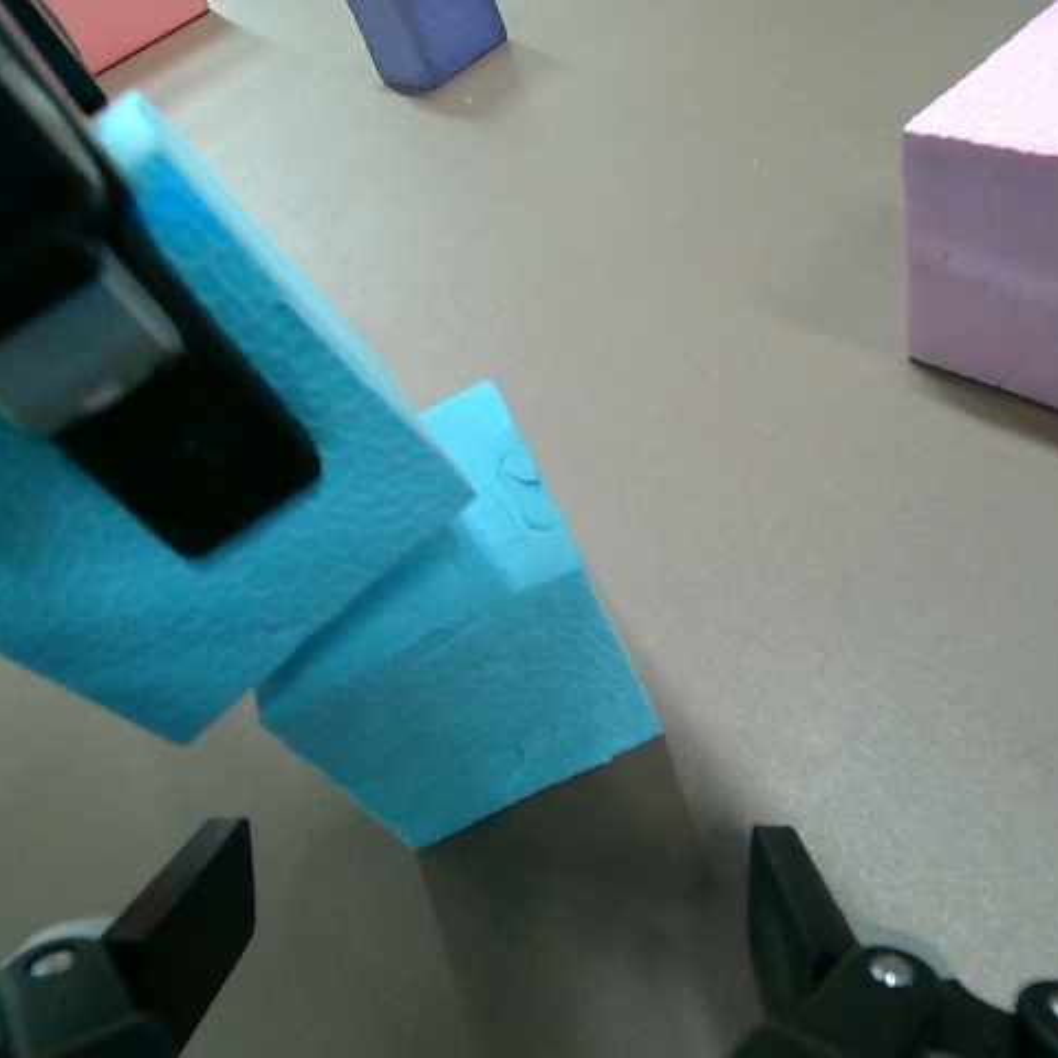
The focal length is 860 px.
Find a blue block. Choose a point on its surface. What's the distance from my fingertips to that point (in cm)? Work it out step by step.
Where the fingertips would meet: pixel (509, 843), depth ≈ 16.4 cm
Blue block: pixel (424, 42), depth ≈ 46.4 cm
Forward = object depth - fingertip depth = 46.4 - 16.4 = 30.0 cm
Right of the fingertips ≈ -6.6 cm
Down from the fingertips ≈ -32.8 cm
Straight-line distance = sqrt(forward^2 + right^2 + down^2) = sqrt(30.0^2 + (-6.6)^2 + (-32.8)^2) = 44.9 cm
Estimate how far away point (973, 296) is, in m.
0.200
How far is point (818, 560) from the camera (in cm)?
19.8
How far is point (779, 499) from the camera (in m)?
0.214
